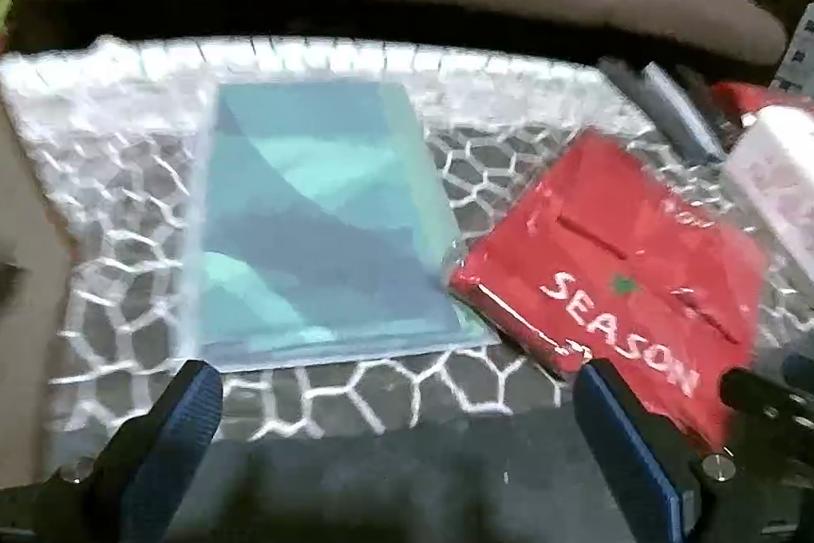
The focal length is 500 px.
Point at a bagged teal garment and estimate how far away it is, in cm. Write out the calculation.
Position in the image: (330, 229)
Edge pixels: (203, 229), (450, 210)
Size in pixels = sqrt((450 - 203)^2 + (229 - 210)^2) = 248 px
True size ≈ 15.3 cm
Depth = focal length * true size / size in pixels = 500 * 15.3 / 248 = 30.8 cm
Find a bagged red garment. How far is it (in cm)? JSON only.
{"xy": [601, 265], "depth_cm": 29.1}
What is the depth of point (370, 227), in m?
0.29
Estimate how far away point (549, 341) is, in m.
0.25
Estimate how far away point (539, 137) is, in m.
0.39
